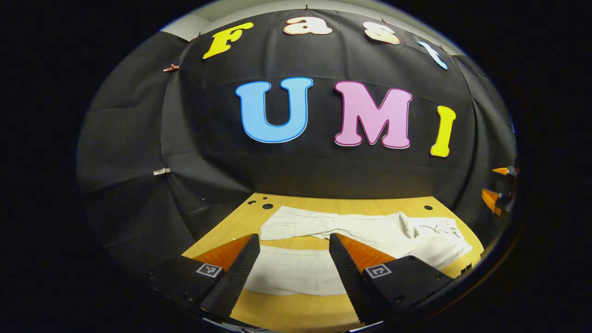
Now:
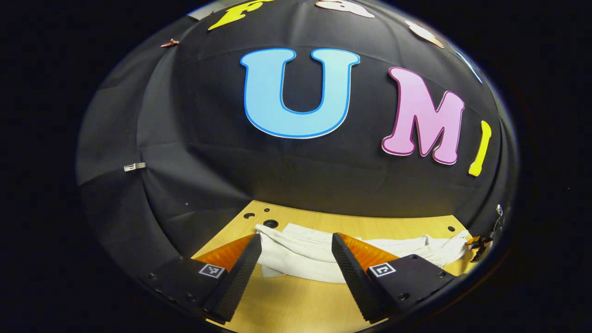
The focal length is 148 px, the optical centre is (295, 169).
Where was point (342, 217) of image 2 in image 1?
[323, 200]
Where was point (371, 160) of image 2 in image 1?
[330, 152]
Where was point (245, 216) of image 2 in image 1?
[248, 203]
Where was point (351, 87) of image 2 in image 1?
[308, 104]
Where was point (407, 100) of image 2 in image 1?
[350, 105]
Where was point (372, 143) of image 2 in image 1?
[328, 140]
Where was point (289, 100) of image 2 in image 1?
[270, 118]
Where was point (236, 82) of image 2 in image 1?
[234, 107]
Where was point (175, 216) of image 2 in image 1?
[194, 210]
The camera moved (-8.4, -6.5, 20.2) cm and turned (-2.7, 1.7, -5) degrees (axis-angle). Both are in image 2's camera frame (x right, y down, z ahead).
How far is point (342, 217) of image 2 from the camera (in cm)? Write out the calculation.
Same point in image 1: (323, 200)
Lens distortion: too large to triangulate
Estimated depth ≈ 54.0 cm
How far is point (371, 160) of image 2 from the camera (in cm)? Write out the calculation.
Same point in image 1: (330, 152)
Lens distortion: too large to triangulate
Estimated depth ≈ 39.5 cm
